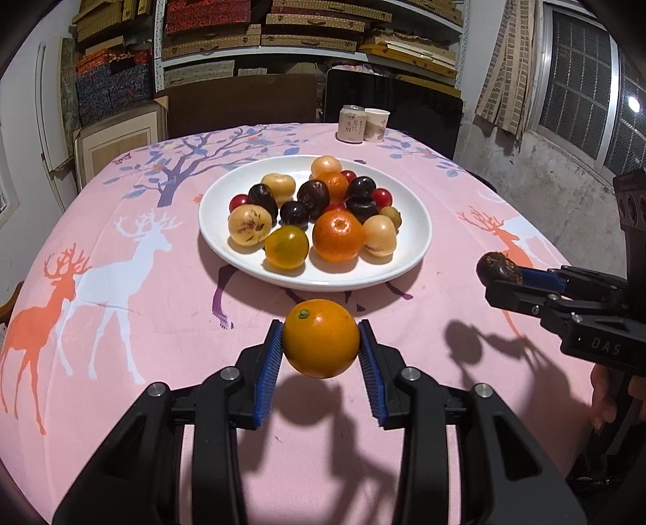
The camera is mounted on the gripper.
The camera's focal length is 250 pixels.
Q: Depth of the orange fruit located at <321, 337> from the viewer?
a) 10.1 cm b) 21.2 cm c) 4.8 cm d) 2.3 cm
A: a
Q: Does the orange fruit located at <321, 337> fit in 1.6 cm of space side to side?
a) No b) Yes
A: a
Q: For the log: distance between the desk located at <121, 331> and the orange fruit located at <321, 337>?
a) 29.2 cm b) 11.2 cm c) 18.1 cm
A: c
